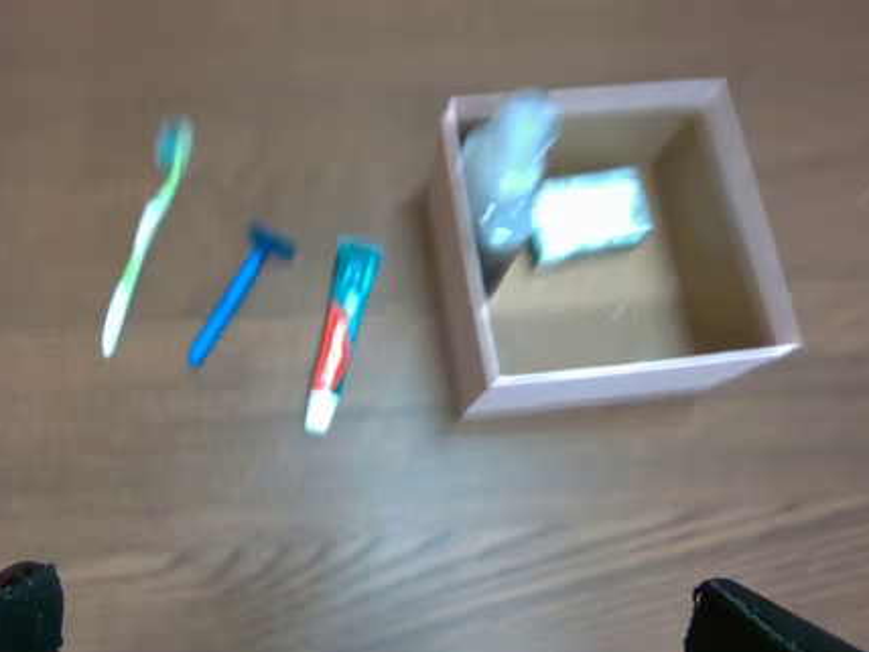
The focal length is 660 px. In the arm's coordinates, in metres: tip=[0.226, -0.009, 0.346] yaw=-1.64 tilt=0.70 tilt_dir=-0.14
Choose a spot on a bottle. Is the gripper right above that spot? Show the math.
Bottle: pixel (506, 145)
Spot straight below the gripper: (335, 548)
Offset right in the picture ≈ 0.084 m
Offset up in the picture ≈ 0.210 m
Picture right, in the arm's axes = (cos(yaw), sin(yaw)) = (cos(-1.64), sin(-1.64)) = (-0.069, -0.998)
Picture up, in the arm's axes = (-sin(yaw), cos(yaw)) = (0.998, -0.069)
Move = offset right × picture right + offset up × picture up = 0.084 × (-0.069, -0.998) + 0.210 × (0.998, -0.069) = (0.204, -0.098) m
New position = tip + move = (0.226, -0.009) + (0.204, -0.098) = (0.430, -0.107) m
Length of the move = √(0.204² + (-0.098)²) = 0.226 m
Lined up (within 0.02 m)? 0.226 ≥ 0.02, so no
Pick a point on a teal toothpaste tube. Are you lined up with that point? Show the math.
Teal toothpaste tube: pixel (358, 254)
Spot straight below the gripper: (335, 548)
Offset right in the picture ≈ 0.013 m
Offset up in the picture ≈ 0.209 m
Picture right, in the arm's axes = (cos(yaw), sin(yaw)) = (cos(-1.64), sin(-1.64)) = (-0.069, -0.998)
Picture up, in the arm's axes = (-sin(yaw), cos(yaw)) = (0.998, -0.069)
Move = offset right × picture right + offset up × picture up = 0.013 × (-0.069, -0.998) + 0.209 × (0.998, -0.069) = (0.208, -0.027) m
New position = tip + move = (0.226, -0.009) + (0.208, -0.027) = (0.434, -0.036) m
Length of the move = √(0.208² + (-0.027)²) = 0.210 m
Lined up (within 0.02 m)? 0.210 ≥ 0.02, so no
